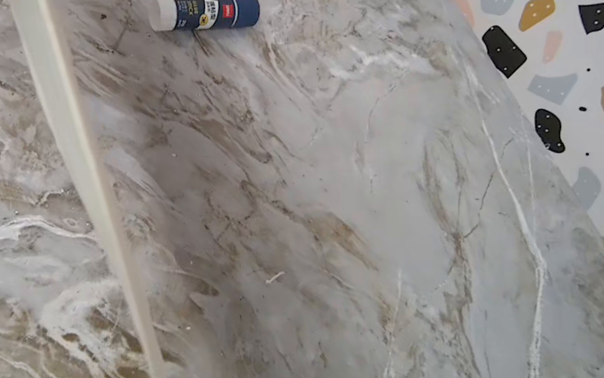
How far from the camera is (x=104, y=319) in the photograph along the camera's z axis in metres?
0.277

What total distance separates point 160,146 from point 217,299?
110mm

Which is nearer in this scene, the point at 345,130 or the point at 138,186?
the point at 138,186

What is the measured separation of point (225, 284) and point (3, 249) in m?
0.147

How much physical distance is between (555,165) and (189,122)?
430 mm

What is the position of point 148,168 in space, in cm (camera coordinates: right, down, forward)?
(-11.0, -1.3, 32.9)

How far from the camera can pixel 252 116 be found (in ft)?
1.319

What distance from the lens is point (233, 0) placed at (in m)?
0.404

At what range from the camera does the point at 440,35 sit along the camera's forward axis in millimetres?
600

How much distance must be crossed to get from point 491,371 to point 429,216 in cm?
12.0

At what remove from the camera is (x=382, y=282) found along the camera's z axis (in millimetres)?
413

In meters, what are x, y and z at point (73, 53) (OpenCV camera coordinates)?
(-0.169, -0.095, 0.326)

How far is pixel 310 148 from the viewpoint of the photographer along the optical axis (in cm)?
42.5

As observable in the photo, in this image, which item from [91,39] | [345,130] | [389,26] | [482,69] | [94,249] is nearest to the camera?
[94,249]

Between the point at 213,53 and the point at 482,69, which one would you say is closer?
the point at 213,53

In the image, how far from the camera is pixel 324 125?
1.460 feet

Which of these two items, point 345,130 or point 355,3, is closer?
point 345,130

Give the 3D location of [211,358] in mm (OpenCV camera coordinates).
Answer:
(-59, 101, 309)

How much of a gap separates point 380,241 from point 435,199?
85 millimetres

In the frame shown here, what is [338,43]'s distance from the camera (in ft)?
1.633

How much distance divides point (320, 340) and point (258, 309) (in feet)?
0.168

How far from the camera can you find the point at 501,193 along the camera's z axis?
0.543 m

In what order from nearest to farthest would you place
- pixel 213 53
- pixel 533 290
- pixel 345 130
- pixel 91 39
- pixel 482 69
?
pixel 91 39 → pixel 213 53 → pixel 345 130 → pixel 533 290 → pixel 482 69
